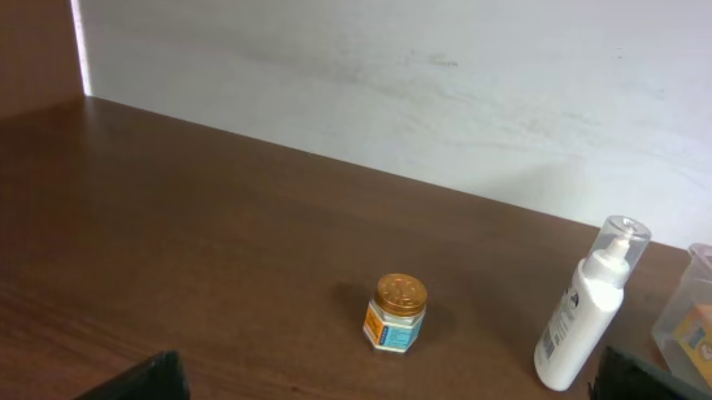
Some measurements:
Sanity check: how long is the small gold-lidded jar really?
Roughly 5.9 cm.
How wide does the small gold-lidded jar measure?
Roughly 4.1 cm.
